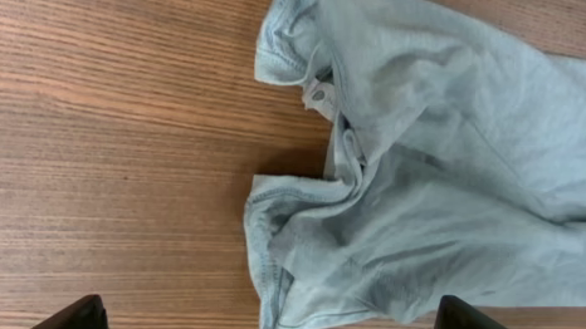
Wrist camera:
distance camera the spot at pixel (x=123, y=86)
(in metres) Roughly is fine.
Maybe 0.19 m.
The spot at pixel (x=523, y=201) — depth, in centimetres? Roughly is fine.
29 cm or so.
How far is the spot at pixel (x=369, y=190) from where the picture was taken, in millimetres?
Roughly 237 mm from the viewpoint.
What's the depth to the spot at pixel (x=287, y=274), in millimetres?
I'd estimate 237 mm.
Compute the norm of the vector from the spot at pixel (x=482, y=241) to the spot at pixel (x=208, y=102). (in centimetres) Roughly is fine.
Looks like 21 cm.
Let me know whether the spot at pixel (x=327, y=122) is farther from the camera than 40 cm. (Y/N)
N.
